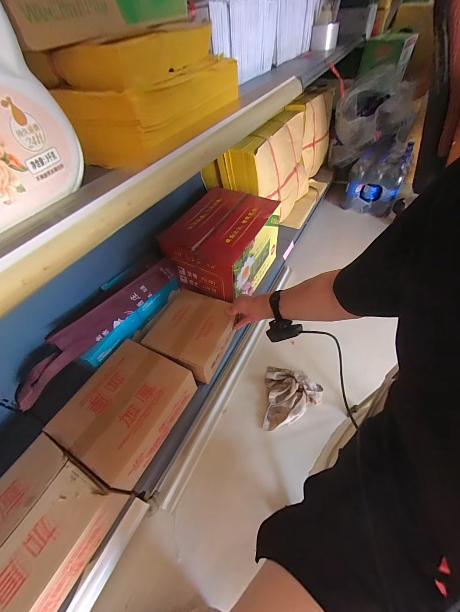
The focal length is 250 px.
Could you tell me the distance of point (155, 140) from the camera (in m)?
0.305

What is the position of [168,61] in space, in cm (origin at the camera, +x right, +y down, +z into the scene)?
(-7.9, -31.3, 32.2)

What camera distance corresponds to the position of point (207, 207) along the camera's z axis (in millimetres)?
709

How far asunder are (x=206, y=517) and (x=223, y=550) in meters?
0.068

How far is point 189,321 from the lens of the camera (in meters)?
0.640

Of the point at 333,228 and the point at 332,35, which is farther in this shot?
the point at 333,228

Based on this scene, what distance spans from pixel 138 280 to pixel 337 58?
760 mm

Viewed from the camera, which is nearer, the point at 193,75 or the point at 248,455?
the point at 193,75

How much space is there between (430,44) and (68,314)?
4.559ft

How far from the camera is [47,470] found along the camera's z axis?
0.431 m

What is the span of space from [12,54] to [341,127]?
0.987 metres

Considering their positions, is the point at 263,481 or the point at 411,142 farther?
the point at 411,142

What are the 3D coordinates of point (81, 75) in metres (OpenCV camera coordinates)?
(-0.171, -0.266, 0.291)

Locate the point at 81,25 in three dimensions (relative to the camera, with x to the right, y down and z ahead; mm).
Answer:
(-157, -297, 267)

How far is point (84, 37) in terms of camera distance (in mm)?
272

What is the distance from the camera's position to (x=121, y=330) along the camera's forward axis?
1.984ft

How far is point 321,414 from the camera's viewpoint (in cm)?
67.9

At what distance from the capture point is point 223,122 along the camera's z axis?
1.254ft

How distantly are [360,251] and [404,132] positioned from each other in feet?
1.483

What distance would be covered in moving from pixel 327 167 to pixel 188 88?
2.950 feet

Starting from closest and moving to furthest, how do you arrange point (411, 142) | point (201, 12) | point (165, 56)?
point (165, 56), point (201, 12), point (411, 142)

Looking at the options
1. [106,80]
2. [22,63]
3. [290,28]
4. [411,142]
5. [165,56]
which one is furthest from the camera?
[411,142]

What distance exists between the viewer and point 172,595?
526mm
